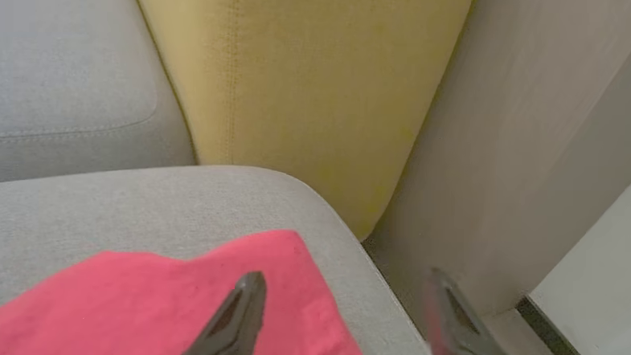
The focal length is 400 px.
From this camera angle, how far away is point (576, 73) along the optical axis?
15.83 inches

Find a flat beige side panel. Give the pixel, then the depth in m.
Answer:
(546, 90), 0.429 m

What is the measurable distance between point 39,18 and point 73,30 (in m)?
0.050

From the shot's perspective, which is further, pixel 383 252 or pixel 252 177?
pixel 383 252

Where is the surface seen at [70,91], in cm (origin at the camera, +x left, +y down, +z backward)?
(28.0, -9.6, -48.8)

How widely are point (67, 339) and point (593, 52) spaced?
47.4 centimetres

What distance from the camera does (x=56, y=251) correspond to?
27.6 cm

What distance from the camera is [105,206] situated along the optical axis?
329 mm

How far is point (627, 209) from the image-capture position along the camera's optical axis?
563 millimetres

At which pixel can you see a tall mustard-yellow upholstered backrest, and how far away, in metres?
(306, 51), 0.431 metres

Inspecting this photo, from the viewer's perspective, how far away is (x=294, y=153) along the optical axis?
0.507 metres

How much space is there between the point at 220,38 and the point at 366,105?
0.177m

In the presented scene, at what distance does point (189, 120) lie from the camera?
54.5 centimetres

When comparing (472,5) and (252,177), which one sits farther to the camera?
(472,5)

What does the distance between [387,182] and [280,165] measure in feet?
0.608

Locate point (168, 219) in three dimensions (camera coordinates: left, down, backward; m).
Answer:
(0.119, 0.035, -0.327)

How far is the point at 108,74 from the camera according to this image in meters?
0.539

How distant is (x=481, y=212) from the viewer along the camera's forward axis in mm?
525

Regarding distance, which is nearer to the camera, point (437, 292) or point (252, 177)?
point (437, 292)
